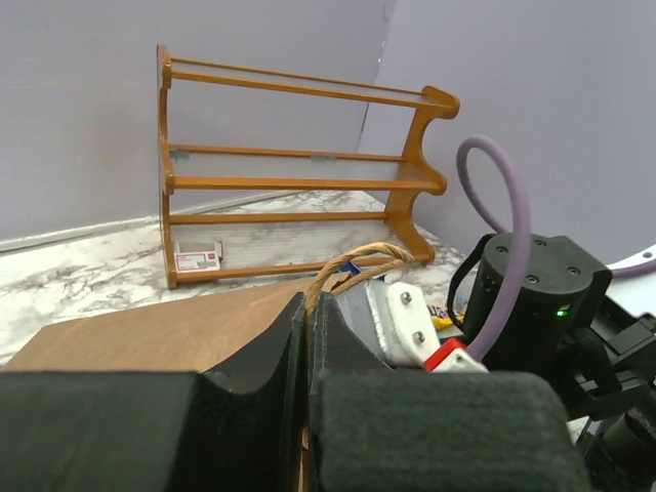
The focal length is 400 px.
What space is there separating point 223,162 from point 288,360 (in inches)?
24.33

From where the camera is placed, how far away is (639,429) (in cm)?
47.3

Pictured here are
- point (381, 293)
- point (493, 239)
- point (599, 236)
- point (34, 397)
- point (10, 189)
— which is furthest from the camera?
point (599, 236)

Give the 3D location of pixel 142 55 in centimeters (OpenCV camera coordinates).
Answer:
(-29.0, -30.1, 61.1)

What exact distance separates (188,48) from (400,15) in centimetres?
50.7

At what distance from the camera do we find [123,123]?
2.112ft

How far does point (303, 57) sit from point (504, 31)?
0.39 metres

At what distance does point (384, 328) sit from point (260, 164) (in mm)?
560

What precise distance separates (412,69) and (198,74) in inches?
22.21

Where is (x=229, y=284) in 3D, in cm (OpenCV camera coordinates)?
(-16.3, 5.2, 63.9)

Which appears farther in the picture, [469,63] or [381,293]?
[469,63]

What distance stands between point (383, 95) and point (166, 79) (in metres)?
0.34

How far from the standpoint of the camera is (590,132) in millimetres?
702

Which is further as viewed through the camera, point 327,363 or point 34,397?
point 327,363

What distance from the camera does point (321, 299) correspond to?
0.13 m

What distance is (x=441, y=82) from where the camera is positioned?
87.5 cm

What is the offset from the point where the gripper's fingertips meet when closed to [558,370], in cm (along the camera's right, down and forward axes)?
(15.5, 5.9, 11.1)

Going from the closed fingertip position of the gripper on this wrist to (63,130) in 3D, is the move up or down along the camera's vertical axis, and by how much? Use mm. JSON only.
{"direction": "up", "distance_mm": 198}

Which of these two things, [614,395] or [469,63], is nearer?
[614,395]

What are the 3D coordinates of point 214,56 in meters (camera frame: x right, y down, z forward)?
(-0.202, -0.336, 0.689)

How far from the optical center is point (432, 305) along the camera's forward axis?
2.133 feet

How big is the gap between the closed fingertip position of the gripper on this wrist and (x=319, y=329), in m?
0.05

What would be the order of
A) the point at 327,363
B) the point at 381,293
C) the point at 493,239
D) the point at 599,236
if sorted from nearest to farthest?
1. the point at 327,363
2. the point at 381,293
3. the point at 493,239
4. the point at 599,236

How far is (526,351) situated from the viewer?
22.4cm

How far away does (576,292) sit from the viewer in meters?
0.20

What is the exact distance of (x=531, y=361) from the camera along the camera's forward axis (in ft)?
0.76

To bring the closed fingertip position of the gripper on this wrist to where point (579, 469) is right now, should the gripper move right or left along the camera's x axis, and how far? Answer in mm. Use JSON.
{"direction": "right", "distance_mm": 26}
